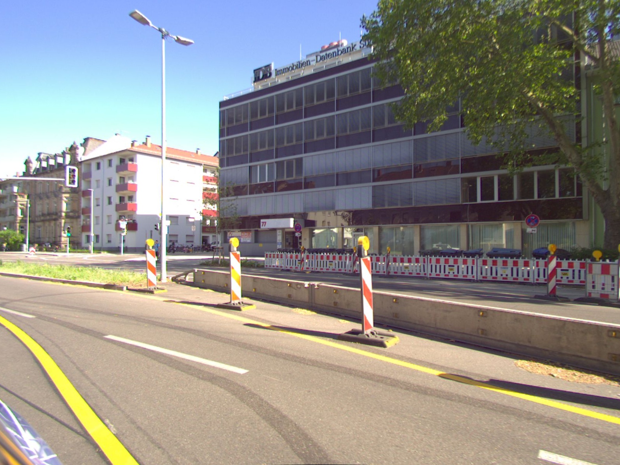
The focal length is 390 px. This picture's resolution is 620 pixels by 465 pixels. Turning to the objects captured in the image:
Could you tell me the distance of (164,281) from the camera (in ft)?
44.9

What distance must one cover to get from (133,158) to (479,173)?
48.8 meters

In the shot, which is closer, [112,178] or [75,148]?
[112,178]

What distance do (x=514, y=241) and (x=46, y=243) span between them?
254 ft

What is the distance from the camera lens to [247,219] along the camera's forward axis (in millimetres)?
40683

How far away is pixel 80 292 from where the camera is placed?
11904mm

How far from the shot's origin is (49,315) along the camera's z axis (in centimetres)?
816

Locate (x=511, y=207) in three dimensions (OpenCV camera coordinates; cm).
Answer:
(1365, -163, 2569)

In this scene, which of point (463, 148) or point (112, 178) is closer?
point (463, 148)

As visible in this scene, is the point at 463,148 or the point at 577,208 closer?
the point at 577,208

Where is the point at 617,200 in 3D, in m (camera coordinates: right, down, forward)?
(13.16, -1.32, 16.05)

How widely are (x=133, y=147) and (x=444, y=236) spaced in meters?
53.9

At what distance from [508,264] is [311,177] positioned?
22483 mm

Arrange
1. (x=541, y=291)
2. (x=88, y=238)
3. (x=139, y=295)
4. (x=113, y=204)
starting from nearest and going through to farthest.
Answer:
(x=139, y=295), (x=541, y=291), (x=113, y=204), (x=88, y=238)

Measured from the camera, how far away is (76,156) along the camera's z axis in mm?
65203

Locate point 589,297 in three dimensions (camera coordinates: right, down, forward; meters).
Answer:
(8.07, 1.83, 10.85)

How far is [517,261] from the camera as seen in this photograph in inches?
616

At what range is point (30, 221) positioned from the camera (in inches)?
2978

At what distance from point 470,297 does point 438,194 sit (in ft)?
64.3

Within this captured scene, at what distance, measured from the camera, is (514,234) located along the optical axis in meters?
26.1

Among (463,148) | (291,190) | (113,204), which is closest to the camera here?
(463,148)

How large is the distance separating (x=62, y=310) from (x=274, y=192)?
30.5 meters

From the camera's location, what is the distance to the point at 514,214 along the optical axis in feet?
84.0
